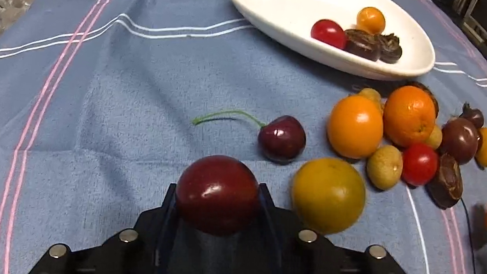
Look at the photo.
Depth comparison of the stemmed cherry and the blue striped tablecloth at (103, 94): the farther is the blue striped tablecloth.
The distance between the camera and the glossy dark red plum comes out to 4in.
